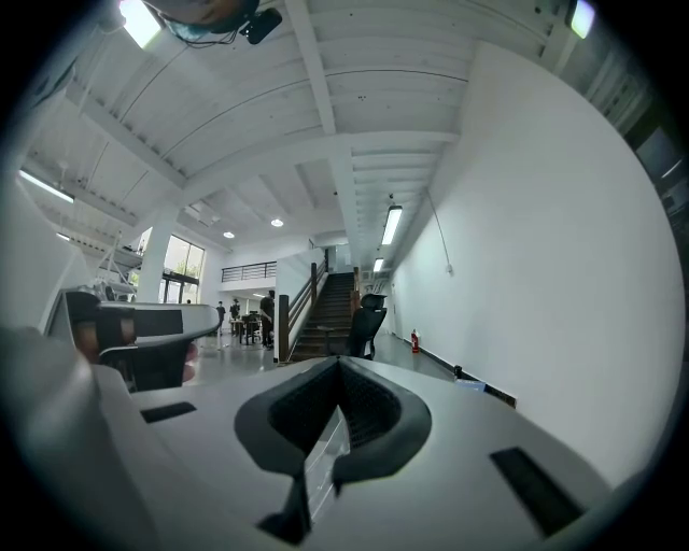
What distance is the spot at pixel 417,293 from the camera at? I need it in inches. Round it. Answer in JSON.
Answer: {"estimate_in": 119}
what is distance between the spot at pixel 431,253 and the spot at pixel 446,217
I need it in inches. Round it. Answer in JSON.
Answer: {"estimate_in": 26}
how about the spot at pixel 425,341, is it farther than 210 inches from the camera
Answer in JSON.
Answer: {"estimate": false}
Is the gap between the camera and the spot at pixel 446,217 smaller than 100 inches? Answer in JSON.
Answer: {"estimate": true}
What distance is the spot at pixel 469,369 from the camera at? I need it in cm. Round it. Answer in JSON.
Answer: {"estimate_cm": 130}
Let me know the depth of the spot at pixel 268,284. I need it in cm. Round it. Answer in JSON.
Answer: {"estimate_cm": 493}
